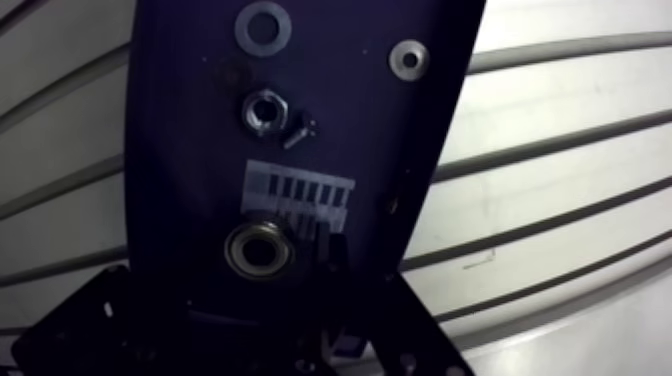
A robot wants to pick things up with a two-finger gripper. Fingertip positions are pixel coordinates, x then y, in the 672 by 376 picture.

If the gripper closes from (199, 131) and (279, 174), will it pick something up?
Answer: No

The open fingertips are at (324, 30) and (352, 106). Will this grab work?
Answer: No

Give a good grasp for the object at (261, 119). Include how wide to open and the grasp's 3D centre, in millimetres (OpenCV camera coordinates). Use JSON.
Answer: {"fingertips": [[226, 83], [307, 133]], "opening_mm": 41, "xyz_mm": [-27, -38, 156]}

